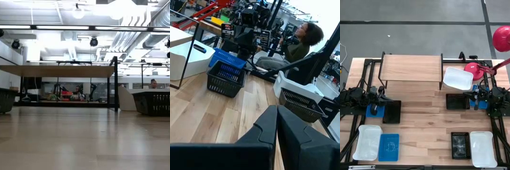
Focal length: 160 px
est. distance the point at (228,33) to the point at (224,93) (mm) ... 267
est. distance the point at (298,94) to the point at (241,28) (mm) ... 339
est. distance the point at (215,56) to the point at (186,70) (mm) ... 175
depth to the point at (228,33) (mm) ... 622
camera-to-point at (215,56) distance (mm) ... 622
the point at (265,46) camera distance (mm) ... 541
